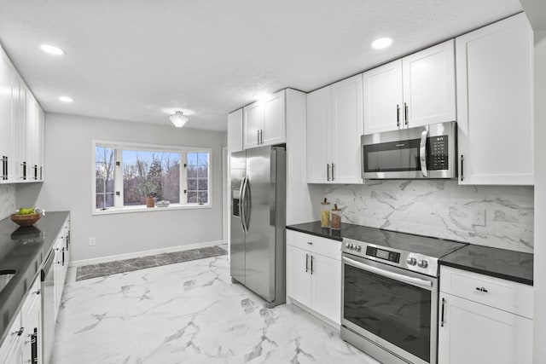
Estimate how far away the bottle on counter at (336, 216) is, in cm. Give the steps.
Opposite edges: (336, 203), (336, 230)
Actual size ≈ 27.4 cm
Apparent size = 230 - 203 = 27 px
Focal length ≈ 280 px
Depth = focal length · actual size / apparent size = 280 · 27.4 / 27 = 284.1 cm
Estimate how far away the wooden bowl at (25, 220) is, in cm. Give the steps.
Opposite edges: (10, 218), (41, 217)
Actual size ≈ 29.3 cm
Apparent size = √((41 - 10)² + (218 - 217)²) = 31 px
Depth = focal length · actual size / apparent size = 280 · 29.3 / 31 = 264.6 cm
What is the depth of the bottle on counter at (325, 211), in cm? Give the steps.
Opposite edges: (326, 197), (325, 228)
Actual size ≈ 32.4 cm
Apparent size = √((326 - 325)² + (228 - 197)²) = 31 px
Depth = focal length · actual size / apparent size = 280 · 32.4 / 31 = 292.6 cm
